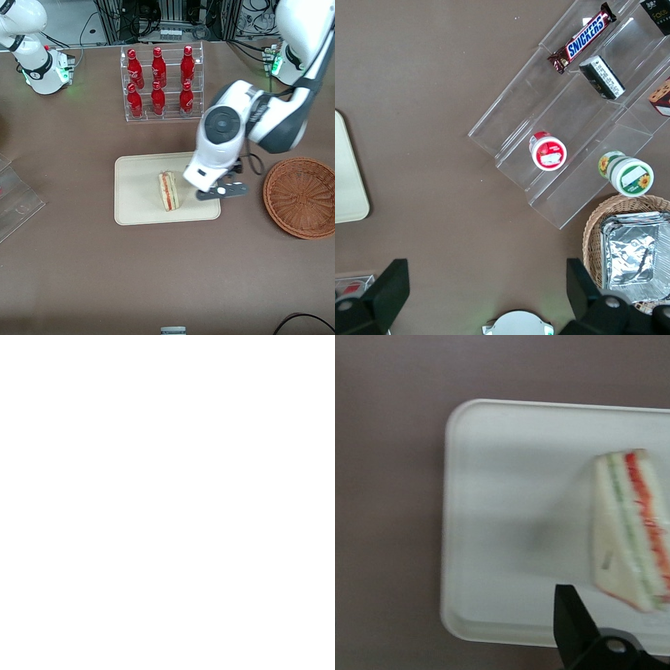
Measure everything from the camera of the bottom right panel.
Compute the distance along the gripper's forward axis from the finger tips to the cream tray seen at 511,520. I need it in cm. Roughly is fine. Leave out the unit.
23

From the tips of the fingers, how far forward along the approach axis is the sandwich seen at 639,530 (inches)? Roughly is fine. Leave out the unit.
6

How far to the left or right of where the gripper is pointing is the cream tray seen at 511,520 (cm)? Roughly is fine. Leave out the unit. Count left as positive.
-5

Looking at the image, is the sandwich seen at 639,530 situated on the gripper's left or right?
right

